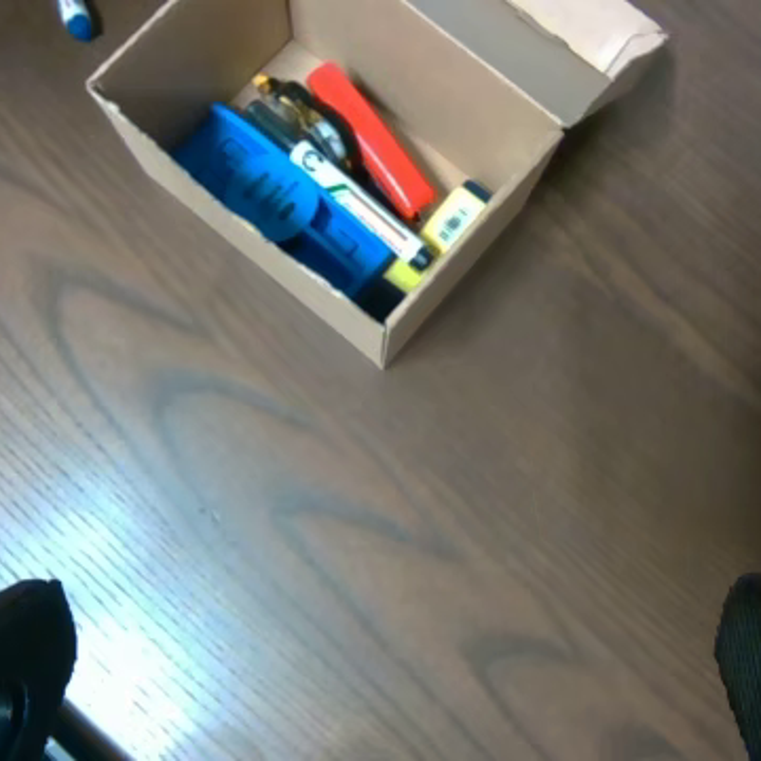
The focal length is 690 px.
Along the gripper's pointing direction, would the box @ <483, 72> lie beyond a 10 cm advance?
(A) No (B) Yes
(B) Yes
Say whether the arm needs to shift left or right to align with the box.
(A) right (B) left
(A) right
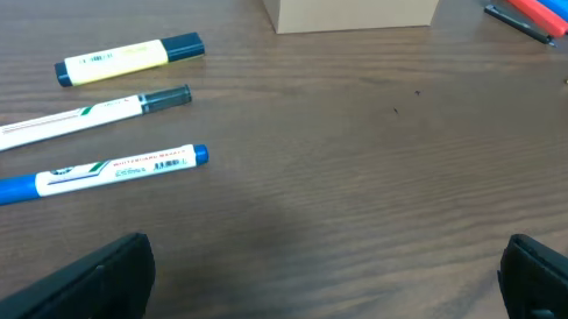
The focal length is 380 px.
Along the gripper's pointing direction, would the blue marker @ <30, 186> lie beyond a 5 cm advance?
(A) No (B) Yes
(B) Yes
Say whether the arm needs to shift left or right to align with the blue marker @ <30, 186>.
(A) right (B) left
(B) left
